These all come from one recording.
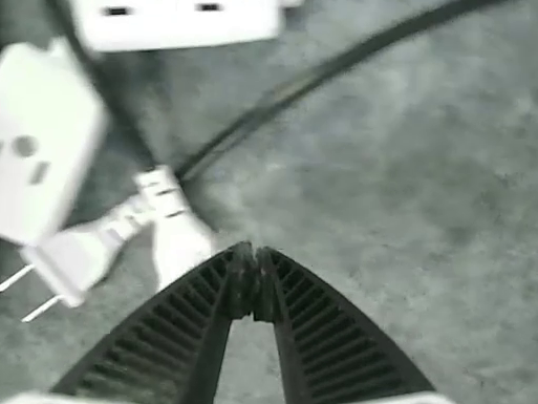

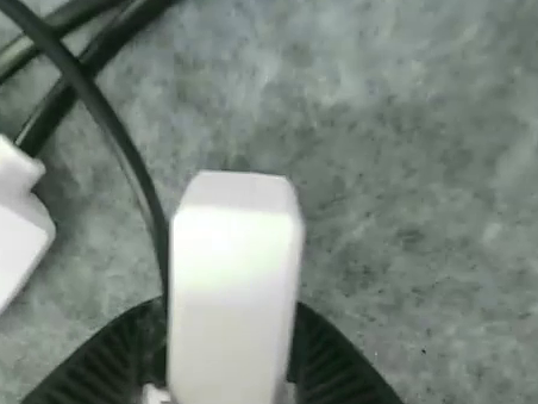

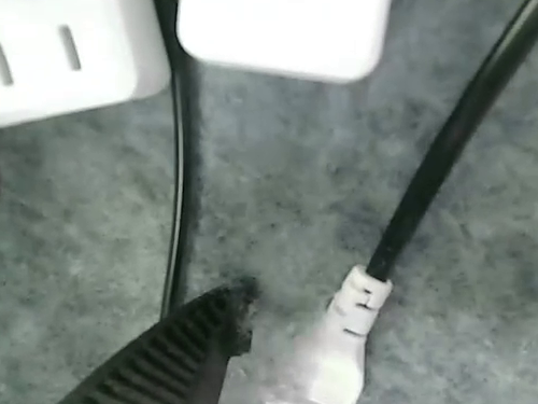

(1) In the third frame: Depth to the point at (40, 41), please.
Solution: 9.0 cm
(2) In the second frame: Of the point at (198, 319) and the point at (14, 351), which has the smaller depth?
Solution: the point at (198, 319)
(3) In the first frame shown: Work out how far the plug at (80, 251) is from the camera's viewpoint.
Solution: 14.9 cm
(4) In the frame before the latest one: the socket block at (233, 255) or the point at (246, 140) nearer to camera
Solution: the socket block at (233, 255)
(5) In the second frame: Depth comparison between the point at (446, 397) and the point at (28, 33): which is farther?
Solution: the point at (446, 397)
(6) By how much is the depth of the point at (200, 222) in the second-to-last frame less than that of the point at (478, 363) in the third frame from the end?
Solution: 7.5 cm
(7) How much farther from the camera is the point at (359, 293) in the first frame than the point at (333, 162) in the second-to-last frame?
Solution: 3.3 cm
